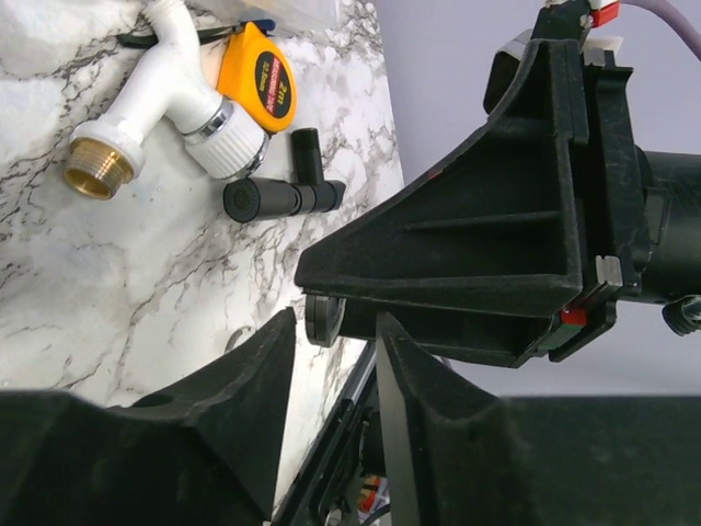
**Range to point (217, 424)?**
~6.6 cm

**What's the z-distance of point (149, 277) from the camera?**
~21.2 cm

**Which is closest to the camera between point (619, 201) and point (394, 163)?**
point (619, 201)

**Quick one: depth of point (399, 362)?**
~9.7 cm

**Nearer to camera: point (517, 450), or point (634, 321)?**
point (517, 450)

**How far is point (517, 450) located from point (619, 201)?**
~11.8 cm

